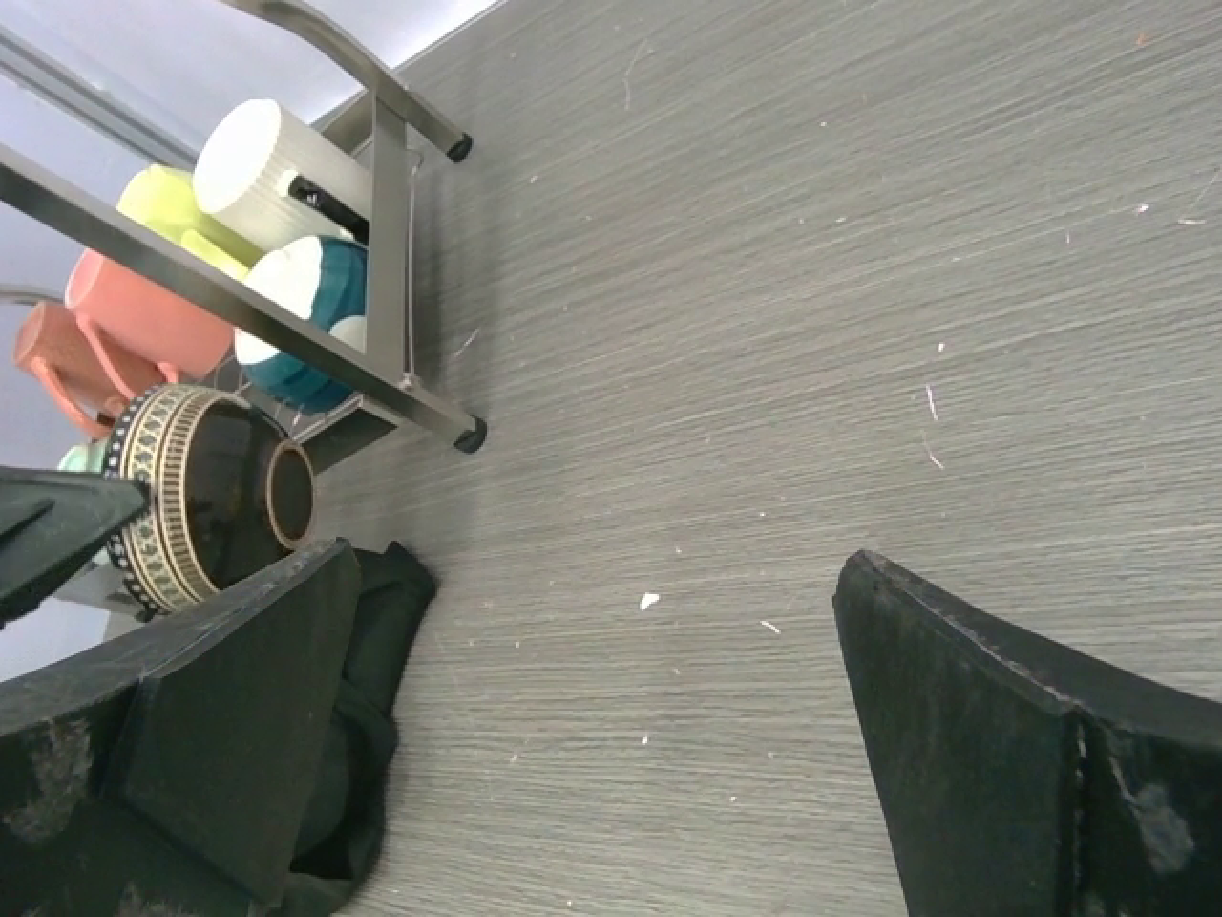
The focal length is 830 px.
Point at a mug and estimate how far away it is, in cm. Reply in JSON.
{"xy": [272, 176], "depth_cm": 50.8}
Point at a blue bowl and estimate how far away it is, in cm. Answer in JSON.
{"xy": [306, 276], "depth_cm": 48.5}
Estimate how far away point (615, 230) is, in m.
0.492
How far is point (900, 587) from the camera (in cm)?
12.1
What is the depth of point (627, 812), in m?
0.358
